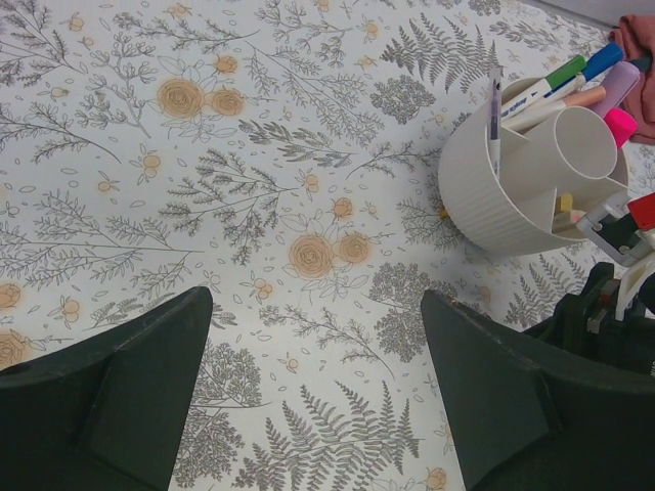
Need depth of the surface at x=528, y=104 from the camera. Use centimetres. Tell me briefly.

Close to 34.6 centimetres.

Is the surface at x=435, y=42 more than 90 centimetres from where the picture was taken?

No

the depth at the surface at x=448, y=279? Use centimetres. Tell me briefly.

38.8 centimetres from the camera.

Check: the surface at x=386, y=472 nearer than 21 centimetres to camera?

No

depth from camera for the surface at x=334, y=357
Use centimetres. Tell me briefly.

Close to 34.2 centimetres.

